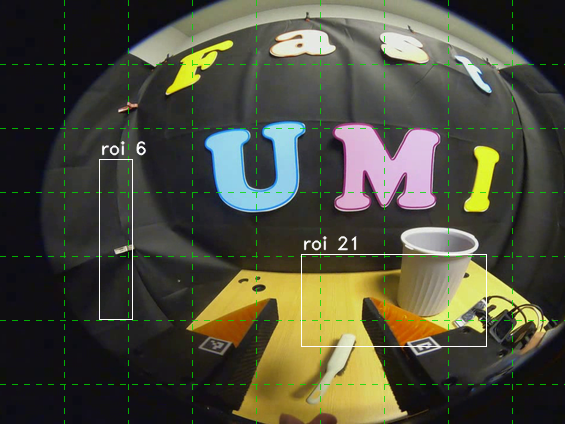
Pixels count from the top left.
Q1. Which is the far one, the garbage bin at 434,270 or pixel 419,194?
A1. pixel 419,194

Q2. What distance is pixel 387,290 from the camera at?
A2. about 0.520m

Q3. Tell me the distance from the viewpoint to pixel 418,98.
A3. about 0.390m

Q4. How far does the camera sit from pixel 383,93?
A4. about 0.418m

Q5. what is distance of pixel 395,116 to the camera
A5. about 0.429m

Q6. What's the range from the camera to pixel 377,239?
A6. about 0.564m

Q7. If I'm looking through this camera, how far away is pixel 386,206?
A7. about 0.520m

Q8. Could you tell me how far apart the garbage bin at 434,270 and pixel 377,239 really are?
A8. about 0.260m

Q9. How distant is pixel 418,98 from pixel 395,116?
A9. about 0.146m

